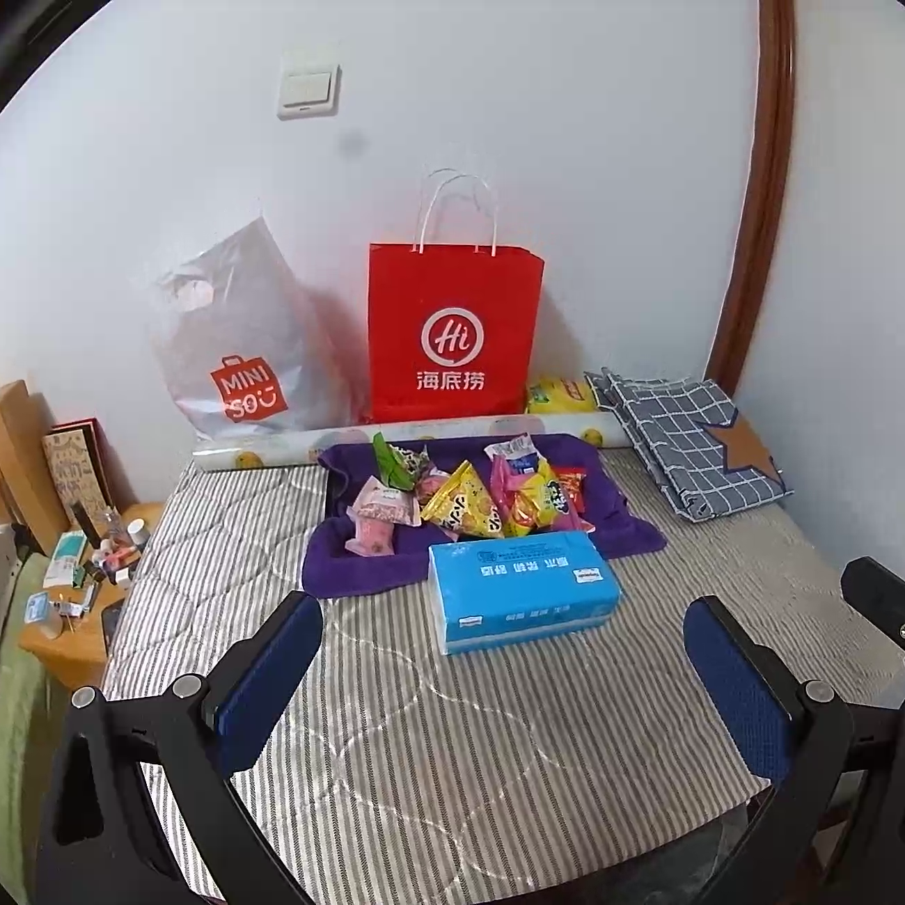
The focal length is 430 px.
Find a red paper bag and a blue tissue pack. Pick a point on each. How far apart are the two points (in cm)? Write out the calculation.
Red paper bag: at (450, 312), depth ≈ 53.8 cm
Blue tissue pack: at (516, 589), depth ≈ 34.6 cm
Offset in the image plane ≈ 32.0 cm
Depth offset = 53.8 − 34.6 = 19.2 cm
Straight-line distance = √(offset in the image plane² + depth offset²) = √(32.0² + 19.2²) = 37.3 cm
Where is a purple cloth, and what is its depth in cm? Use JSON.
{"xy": [330, 570], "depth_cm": 37.0}
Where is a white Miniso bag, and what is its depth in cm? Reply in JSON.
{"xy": [241, 344], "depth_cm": 43.4}
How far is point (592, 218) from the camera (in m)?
0.606
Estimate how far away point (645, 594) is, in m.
0.429
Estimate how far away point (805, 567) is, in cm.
48.0
